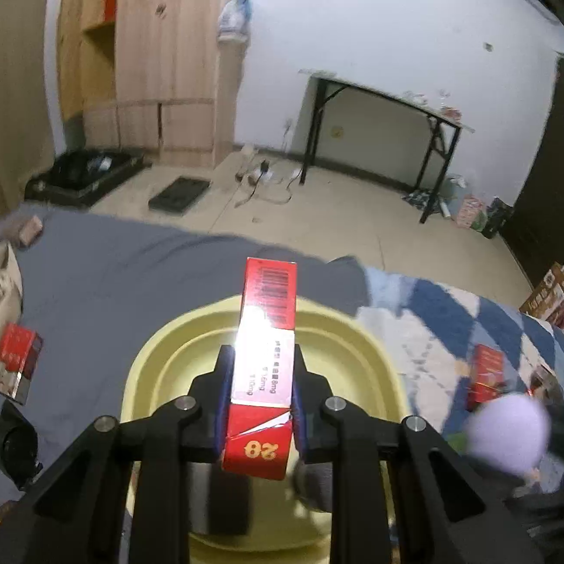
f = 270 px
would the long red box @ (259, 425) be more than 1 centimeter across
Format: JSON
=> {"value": true}
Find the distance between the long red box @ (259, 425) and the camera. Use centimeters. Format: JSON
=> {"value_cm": 8.7}
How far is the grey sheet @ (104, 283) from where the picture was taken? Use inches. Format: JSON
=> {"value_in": 12.5}
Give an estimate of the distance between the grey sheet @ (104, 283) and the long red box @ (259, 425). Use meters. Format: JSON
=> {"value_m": 0.308}
